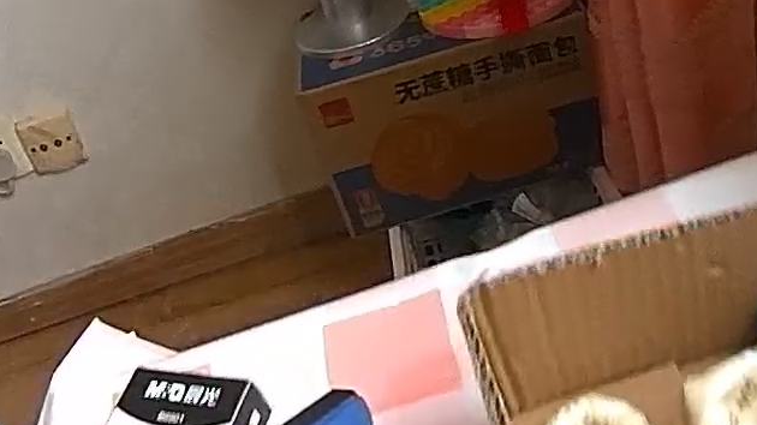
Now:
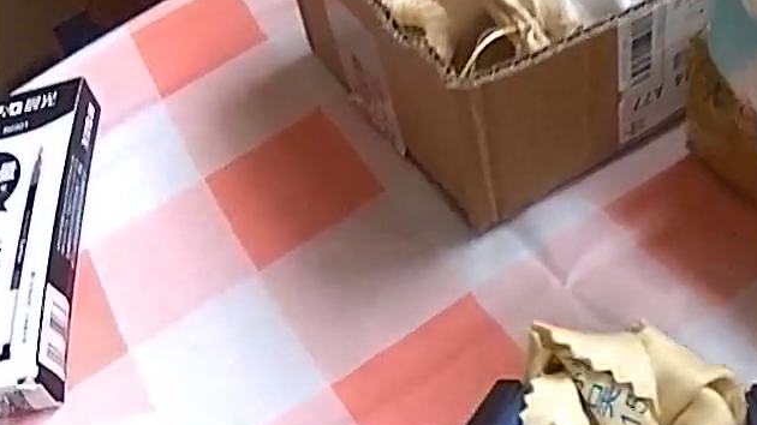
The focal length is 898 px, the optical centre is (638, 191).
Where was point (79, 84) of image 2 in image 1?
[246, 387]
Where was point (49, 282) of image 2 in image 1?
out of view
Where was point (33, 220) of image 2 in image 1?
out of view
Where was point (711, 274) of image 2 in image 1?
out of view
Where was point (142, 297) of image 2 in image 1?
out of view
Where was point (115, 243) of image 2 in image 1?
out of view
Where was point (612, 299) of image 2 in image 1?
out of view
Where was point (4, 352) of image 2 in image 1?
out of view
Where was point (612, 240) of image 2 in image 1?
out of view
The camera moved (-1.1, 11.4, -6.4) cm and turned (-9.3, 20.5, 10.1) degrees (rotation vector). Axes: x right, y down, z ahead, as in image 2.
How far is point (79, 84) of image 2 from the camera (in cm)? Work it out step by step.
In image 1: (246, 387)
Lens distortion: too large to triangulate
Depth ≈ 33.1 cm
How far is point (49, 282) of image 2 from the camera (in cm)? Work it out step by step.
In image 1: out of view, so can't triangulate
Depth ≈ 26.9 cm
